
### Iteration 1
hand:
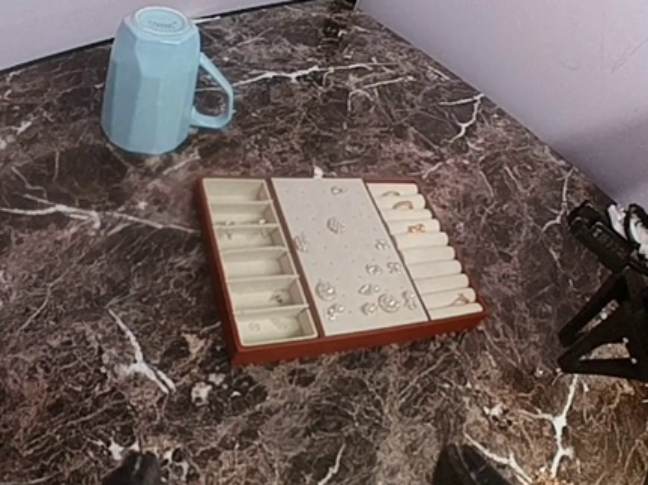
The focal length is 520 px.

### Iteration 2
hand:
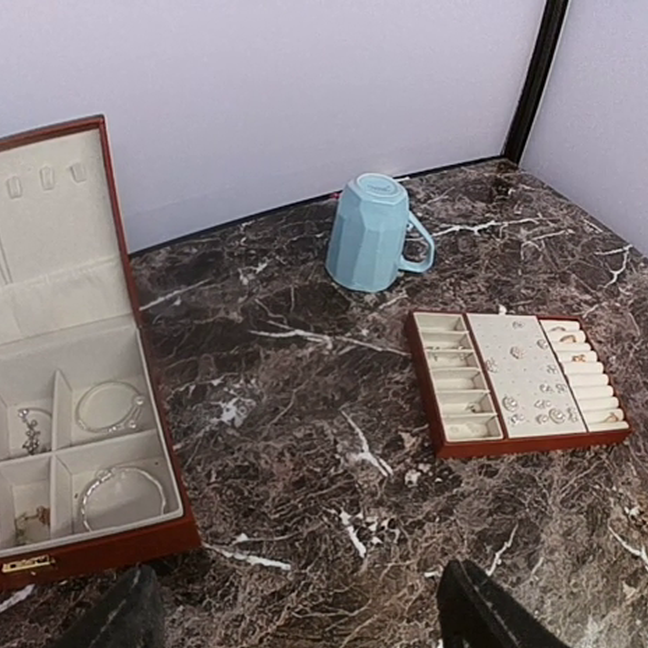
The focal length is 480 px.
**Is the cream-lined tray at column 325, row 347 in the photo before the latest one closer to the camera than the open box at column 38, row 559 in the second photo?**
no


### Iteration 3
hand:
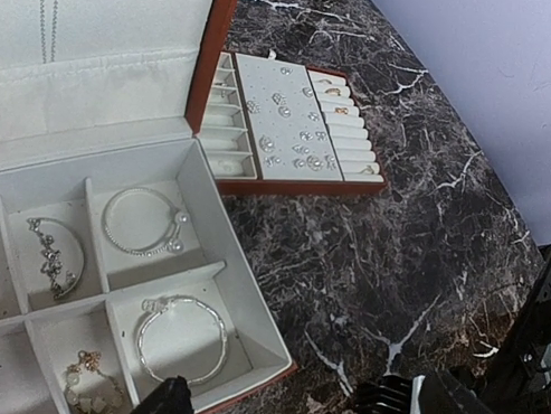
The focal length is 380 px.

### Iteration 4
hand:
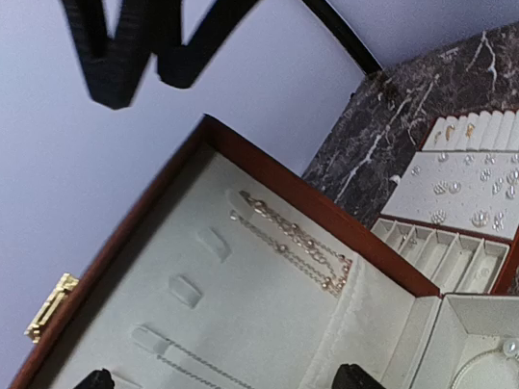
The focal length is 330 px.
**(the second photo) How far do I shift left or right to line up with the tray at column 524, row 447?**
right by 7.9 inches

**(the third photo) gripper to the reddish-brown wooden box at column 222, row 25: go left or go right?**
left

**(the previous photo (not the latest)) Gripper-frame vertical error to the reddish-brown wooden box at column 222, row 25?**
up by 3.6 inches

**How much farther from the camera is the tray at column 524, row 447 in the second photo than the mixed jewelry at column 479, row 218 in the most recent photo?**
7.0 inches

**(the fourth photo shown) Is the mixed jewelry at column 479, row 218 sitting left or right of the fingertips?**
right

